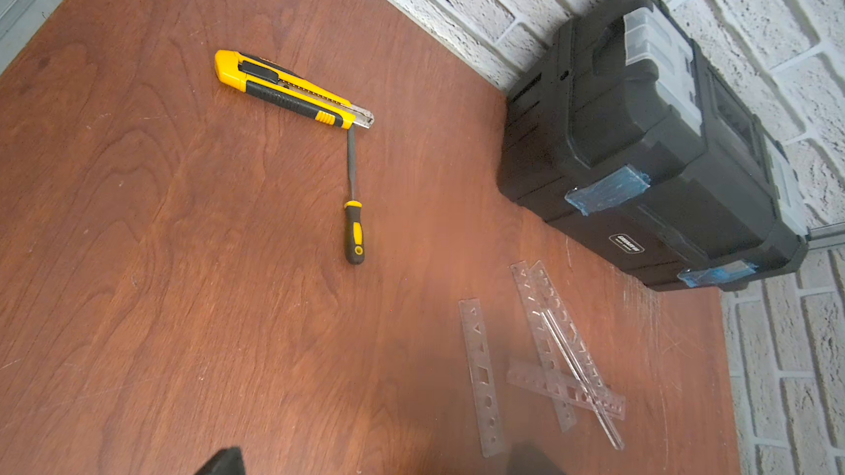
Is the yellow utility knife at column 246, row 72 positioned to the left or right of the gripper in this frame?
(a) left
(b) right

(a) left

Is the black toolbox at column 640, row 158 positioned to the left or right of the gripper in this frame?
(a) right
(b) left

(a) right

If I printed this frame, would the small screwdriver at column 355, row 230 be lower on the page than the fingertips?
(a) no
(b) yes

(a) no

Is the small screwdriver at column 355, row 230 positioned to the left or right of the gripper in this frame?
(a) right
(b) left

(b) left

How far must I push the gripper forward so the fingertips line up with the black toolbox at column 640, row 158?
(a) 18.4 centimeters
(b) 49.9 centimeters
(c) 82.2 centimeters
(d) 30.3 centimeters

(d) 30.3 centimeters

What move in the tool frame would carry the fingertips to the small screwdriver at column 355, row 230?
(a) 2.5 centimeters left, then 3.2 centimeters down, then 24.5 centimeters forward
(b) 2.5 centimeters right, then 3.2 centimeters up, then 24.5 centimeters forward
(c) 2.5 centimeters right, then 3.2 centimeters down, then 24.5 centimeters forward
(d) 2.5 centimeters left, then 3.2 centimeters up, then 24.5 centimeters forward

(a) 2.5 centimeters left, then 3.2 centimeters down, then 24.5 centimeters forward

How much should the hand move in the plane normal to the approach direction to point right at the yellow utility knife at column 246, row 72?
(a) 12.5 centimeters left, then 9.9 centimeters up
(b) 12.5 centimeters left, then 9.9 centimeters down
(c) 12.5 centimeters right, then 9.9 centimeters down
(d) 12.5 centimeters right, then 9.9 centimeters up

(a) 12.5 centimeters left, then 9.9 centimeters up

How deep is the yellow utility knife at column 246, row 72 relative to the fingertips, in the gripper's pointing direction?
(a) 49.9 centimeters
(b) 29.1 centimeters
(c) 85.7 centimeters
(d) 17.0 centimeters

(b) 29.1 centimeters

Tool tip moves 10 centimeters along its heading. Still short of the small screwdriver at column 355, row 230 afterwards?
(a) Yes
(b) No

(a) Yes

